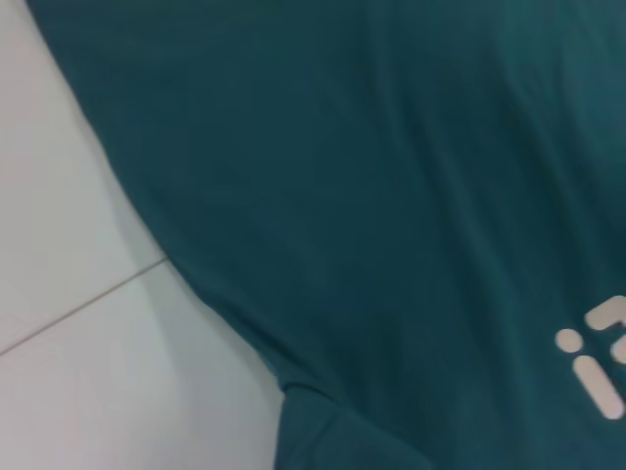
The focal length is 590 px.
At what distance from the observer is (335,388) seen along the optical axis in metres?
0.329

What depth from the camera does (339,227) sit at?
37.6cm

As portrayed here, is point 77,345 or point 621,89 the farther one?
point 621,89

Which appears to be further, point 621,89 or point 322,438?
point 621,89

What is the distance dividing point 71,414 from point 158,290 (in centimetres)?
8.4

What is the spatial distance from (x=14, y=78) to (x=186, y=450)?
32.0 centimetres

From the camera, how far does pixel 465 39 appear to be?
44.3 cm

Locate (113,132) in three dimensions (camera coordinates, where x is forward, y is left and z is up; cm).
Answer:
(42.5, 13.7, 7.5)

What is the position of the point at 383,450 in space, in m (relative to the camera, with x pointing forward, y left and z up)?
(0.308, -0.040, -0.109)

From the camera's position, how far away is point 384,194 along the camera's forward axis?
0.385m

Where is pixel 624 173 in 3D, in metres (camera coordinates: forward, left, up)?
(0.378, -0.200, 0.041)

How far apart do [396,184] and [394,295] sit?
78 millimetres

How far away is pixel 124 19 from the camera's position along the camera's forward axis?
48.2cm

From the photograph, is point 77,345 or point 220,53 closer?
point 77,345

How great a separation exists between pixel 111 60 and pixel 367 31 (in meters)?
0.196

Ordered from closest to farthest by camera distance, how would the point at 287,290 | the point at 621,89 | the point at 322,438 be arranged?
the point at 322,438 → the point at 287,290 → the point at 621,89

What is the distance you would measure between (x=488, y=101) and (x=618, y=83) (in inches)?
3.49

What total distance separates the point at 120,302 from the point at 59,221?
7.7cm

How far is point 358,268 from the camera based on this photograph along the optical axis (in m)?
0.361

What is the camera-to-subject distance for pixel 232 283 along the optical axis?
36.4 cm

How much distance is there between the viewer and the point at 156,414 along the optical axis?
1.088ft

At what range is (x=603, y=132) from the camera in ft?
1.292

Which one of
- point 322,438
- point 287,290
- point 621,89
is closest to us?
point 322,438
